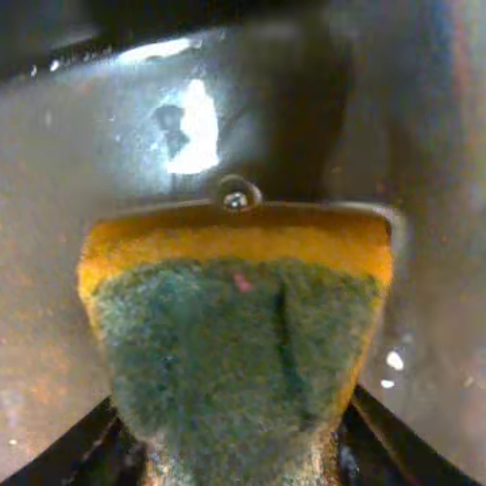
Operator: How far would my fingertips travel in a straight line to get to the sponge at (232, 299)?
Robot: I'd put it at 4 cm.
